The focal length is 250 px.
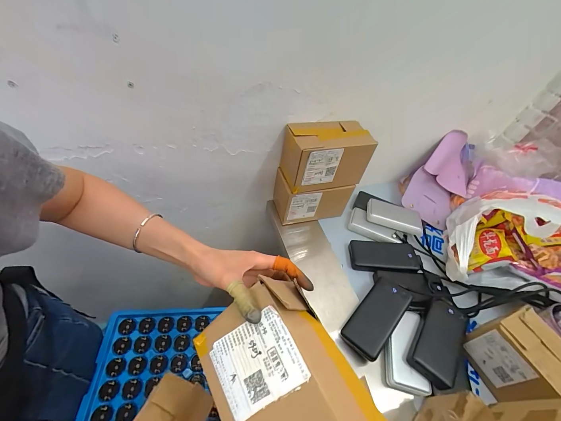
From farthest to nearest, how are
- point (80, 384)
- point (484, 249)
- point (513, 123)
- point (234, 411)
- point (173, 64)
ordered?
point (513, 123), point (484, 249), point (80, 384), point (173, 64), point (234, 411)

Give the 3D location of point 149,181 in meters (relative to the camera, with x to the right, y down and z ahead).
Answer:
(-0.280, -0.062, 0.532)

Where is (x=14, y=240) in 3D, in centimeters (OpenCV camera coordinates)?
(-23.6, 2.7, 22.1)

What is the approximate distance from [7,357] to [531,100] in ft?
4.24

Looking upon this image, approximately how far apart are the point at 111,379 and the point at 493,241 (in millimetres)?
859

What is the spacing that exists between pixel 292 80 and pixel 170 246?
1.167ft

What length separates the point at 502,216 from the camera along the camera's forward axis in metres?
0.61

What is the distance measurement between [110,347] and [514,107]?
1252 mm

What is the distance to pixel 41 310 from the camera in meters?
0.37

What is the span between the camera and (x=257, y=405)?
0.810ft

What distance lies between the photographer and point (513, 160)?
2.275 feet

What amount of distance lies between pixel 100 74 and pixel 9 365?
416 mm

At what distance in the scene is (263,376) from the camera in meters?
0.25

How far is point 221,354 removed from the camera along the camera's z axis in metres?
0.28

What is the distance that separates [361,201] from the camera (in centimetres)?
72.2

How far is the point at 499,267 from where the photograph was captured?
0.55 metres

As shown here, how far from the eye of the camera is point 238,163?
0.57 metres

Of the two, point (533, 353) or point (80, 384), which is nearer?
point (533, 353)

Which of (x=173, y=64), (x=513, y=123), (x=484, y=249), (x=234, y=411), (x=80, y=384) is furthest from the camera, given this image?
(x=513, y=123)

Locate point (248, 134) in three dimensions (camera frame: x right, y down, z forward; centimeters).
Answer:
(-6.6, -15.8, 52.0)

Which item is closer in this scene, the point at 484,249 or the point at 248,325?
the point at 248,325

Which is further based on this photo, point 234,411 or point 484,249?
point 484,249

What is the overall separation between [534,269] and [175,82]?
2.544 ft
